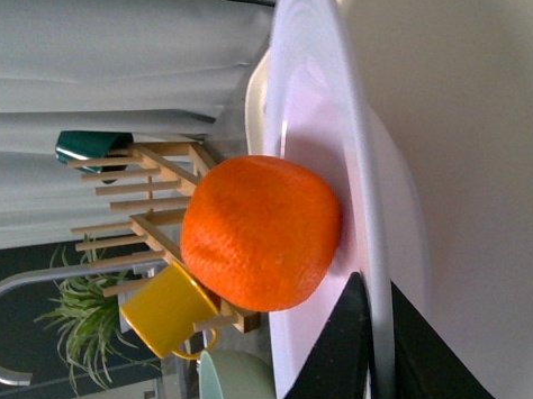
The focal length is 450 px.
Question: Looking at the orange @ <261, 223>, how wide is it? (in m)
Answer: 0.054 m.

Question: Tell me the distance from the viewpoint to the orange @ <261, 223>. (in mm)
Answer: 149 mm.

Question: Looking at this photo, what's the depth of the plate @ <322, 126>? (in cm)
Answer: 18.2 cm.

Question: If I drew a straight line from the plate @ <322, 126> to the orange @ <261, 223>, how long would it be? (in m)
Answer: 0.053 m.

